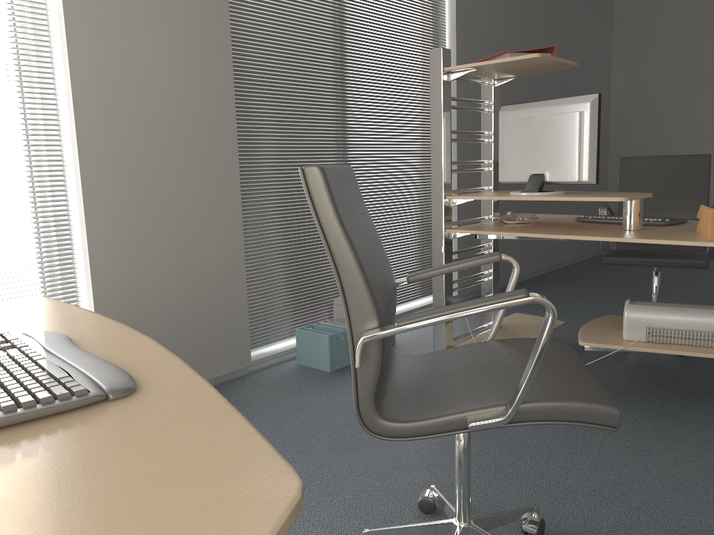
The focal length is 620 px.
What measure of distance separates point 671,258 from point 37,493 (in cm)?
316

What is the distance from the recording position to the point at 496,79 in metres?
3.16

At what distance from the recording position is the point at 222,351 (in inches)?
122

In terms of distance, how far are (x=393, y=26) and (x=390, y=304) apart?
299cm

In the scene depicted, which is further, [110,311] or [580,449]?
[110,311]

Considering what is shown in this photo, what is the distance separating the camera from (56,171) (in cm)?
247

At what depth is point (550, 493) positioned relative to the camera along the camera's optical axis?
195 cm

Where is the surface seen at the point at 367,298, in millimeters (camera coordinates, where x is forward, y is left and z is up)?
(1292, -21, -65)

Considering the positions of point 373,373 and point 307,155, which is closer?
point 373,373

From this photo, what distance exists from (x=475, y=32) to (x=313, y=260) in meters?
2.28

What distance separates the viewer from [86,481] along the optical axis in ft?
2.07

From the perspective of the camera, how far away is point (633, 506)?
186 cm

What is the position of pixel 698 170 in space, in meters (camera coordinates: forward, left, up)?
(3.50, -1.93, 0.55)

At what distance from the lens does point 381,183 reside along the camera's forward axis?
4.03 meters

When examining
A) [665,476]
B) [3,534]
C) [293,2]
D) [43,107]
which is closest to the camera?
[3,534]

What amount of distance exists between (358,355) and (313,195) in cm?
34

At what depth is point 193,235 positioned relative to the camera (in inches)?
115

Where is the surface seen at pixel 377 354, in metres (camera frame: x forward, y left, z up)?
(1.31, -0.04, -0.18)

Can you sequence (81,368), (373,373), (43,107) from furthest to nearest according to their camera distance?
(43,107) > (373,373) > (81,368)

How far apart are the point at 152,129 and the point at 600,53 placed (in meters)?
5.31

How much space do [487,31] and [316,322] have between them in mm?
2667

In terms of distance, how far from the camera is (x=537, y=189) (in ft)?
9.03
